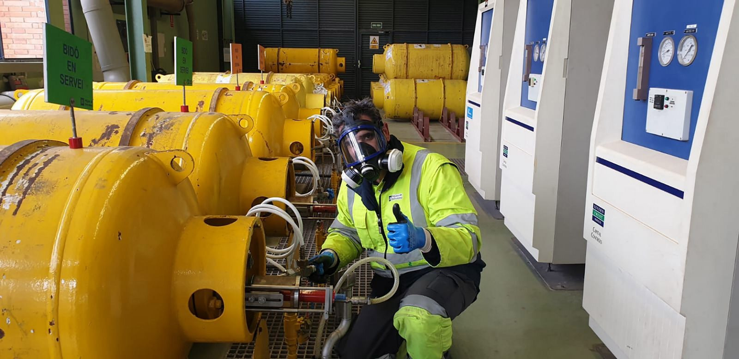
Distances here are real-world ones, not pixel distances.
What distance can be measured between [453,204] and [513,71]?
97.0 inches

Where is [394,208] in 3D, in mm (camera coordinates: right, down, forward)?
(91, 105, 1827)

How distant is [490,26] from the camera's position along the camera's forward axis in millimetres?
5328

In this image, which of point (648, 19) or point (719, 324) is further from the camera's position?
point (648, 19)

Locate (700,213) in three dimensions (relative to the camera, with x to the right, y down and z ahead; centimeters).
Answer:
(118, 12, 180)

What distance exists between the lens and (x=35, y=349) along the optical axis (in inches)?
50.3

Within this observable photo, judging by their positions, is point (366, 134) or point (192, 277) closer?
point (192, 277)

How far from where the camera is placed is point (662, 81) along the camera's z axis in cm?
218

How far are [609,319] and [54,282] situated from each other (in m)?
2.35

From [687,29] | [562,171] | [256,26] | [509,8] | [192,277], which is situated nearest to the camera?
[192,277]

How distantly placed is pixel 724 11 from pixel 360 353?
188cm

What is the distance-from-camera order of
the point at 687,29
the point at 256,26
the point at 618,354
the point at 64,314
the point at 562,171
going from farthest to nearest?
the point at 256,26
the point at 562,171
the point at 618,354
the point at 687,29
the point at 64,314

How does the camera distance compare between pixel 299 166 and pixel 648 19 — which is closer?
pixel 648 19

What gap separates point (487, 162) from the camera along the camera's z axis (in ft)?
17.0

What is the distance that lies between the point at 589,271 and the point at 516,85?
1966 millimetres

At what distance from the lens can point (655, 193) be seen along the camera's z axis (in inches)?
80.0

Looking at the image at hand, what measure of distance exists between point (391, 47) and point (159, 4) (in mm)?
4941

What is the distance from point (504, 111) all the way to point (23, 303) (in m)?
3.67

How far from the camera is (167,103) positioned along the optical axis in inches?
147

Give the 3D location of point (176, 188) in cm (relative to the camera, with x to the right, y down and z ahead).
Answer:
(-69, 3, 181)

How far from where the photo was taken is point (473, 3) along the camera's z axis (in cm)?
1522

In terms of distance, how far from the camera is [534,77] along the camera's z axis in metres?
3.72

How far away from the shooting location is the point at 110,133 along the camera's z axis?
2436 millimetres
